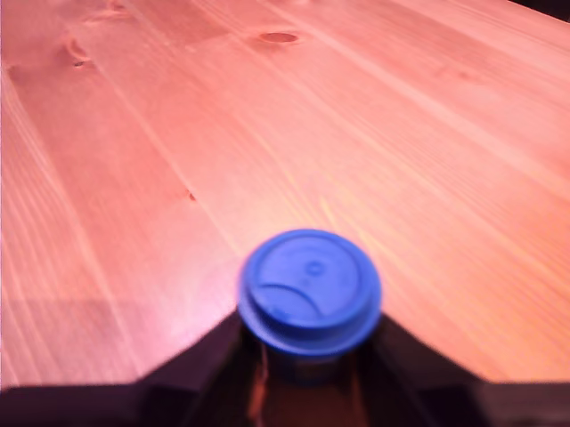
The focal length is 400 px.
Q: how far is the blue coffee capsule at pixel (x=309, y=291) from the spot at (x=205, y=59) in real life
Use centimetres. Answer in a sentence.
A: I'd say 21.4 cm.
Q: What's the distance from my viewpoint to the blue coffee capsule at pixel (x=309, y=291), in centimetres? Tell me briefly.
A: Looks like 9.0 cm.
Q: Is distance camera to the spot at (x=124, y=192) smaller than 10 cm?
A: no
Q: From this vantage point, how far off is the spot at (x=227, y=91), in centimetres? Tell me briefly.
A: Depth: 23.3 cm.
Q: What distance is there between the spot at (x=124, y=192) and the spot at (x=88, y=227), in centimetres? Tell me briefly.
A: 2.2 cm
